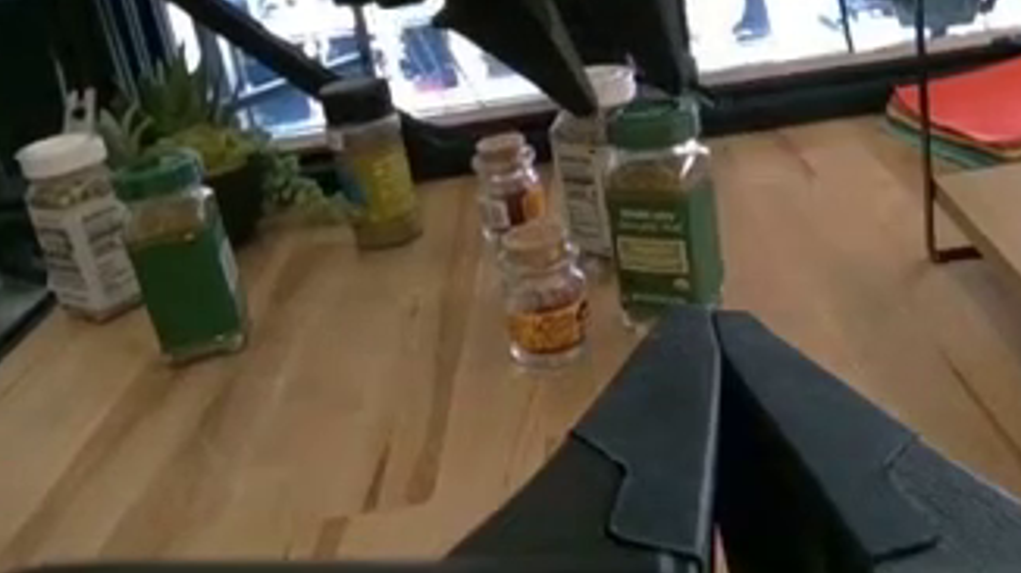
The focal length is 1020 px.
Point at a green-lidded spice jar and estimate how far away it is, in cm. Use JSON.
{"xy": [665, 239], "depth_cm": 49.0}
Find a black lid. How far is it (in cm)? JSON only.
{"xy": [358, 104], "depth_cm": 65.4}
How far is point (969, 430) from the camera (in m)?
0.393
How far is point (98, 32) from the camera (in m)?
0.713
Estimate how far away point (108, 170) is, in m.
0.599
